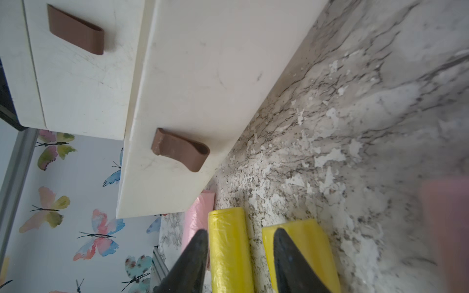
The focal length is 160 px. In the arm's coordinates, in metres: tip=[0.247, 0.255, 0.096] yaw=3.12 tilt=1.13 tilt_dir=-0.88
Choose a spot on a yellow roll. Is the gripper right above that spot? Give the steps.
Yellow roll: at (230, 254)
Going straight down, the gripper lands at: (298, 229)
Error right in the picture ≈ -0.095 m
Error up in the picture ≈ -0.038 m
Picture right, in the arm's axes = (cos(yaw), sin(yaw)) = (cos(3.12), sin(3.12)) = (-1.000, 0.022)
Picture up, in the arm's axes = (-sin(yaw), cos(yaw)) = (-0.022, -1.000)
Move = error right * picture right + error up * picture up = -0.095 * (-1.000, 0.022) + (-0.038) * (-0.022, -1.000) = (0.096, 0.036) m
New position = tip + move = (0.247, 0.255) + (0.096, 0.036) = (0.343, 0.291) m
Distance to move = sqrt(0.096^2 + 0.036^2) = 0.103 m
Lined up (within 0.02 m)? 0.103 >= 0.02, so no
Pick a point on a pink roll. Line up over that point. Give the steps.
Pink roll: at (196, 219)
Going straight down, the gripper lands at: (298, 229)
Error right in the picture ≈ -0.196 m
Error up in the picture ≈ -0.011 m (as if seen from straight overhead; perspective puts the point's pixel above the landing spot)
Picture right, in the arm's axes = (cos(yaw), sin(yaw)) = (cos(3.12), sin(3.12)) = (-1.000, 0.022)
Picture up, in the arm's axes = (-sin(yaw), cos(yaw)) = (-0.022, -1.000)
Move = error right * picture right + error up * picture up = -0.196 * (-1.000, 0.022) + (-0.011) * (-0.022, -1.000) = (0.196, 0.007) m
New position = tip + move = (0.247, 0.255) + (0.196, 0.007) = (0.443, 0.262) m
Distance to move = sqrt(0.196^2 + 0.007^2) = 0.196 m
Lined up before moving (within 0.02 m)? 0.196 >= 0.02, so no
